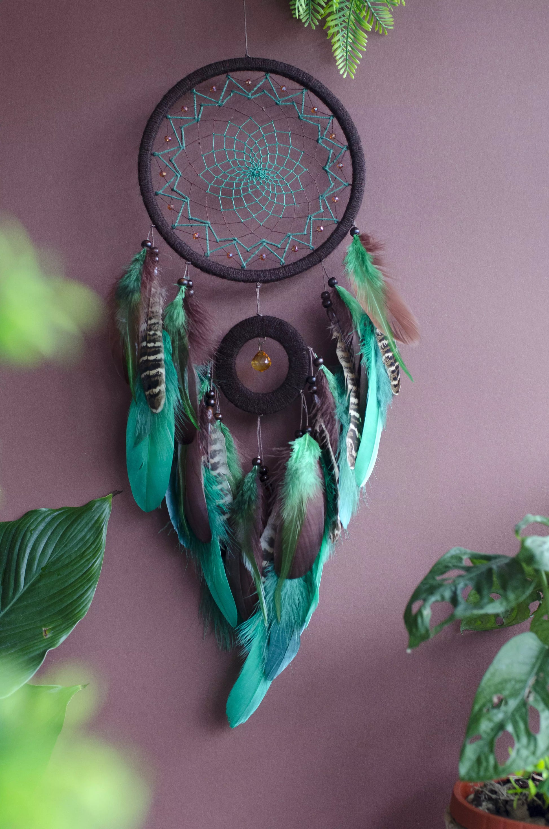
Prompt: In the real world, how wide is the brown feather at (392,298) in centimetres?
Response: Around 3.3 cm.

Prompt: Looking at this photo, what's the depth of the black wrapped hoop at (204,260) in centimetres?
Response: Around 69.0 cm.

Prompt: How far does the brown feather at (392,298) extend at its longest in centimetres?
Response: Around 10.6 cm.

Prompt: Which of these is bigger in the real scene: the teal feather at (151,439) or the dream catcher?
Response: The dream catcher.

